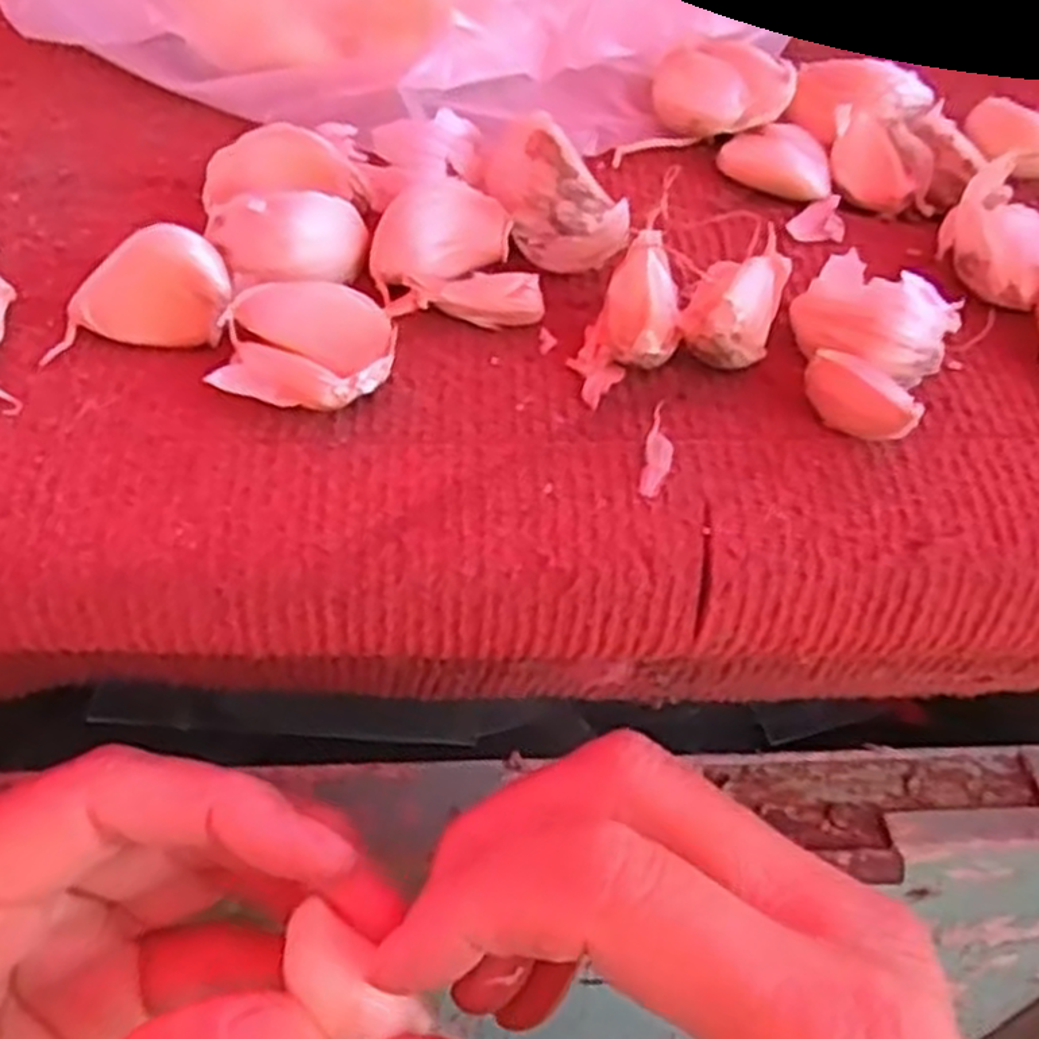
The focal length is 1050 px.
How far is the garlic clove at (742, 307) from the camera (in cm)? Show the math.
Edges: (771, 225), (727, 370)
Actual size: about 3.1 cm
Size in the image = sqrt((771 - 727)^2 + (370 - 225)^2) = 152 px
Distance = focal length * actual size / size in the image = 1050 * 3.1 / 152 = 21.4 cm
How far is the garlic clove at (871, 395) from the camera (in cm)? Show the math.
Edges: (806, 366), (917, 426)
Actual size: about 2.5 cm
Size in the image = sqrt((917 - 806)^2 + (426 - 366)^2) = 126 px
Distance = focal length * actual size / size in the image = 1050 * 2.5 / 126 = 20.8 cm
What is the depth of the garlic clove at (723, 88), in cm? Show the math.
Edges: (650, 97), (796, 76)
Actual size: about 3.7 cm
Size in the image = sqrt((796 - 650)^2 + (97 - 76)^2) = 148 px
Distance = focal length * actual size / size in the image = 1050 * 3.7 / 148 = 26.2 cm
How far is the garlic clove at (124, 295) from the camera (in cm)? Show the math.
Edges: (39, 364), (221, 257)
Actual size: about 4.2 cm
Size in the image = sqrt((221 - 39)^2 + (364 - 257)^2) = 211 px
Distance = focal length * actual size / size in the image = 1050 * 4.2 / 211 = 20.9 cm
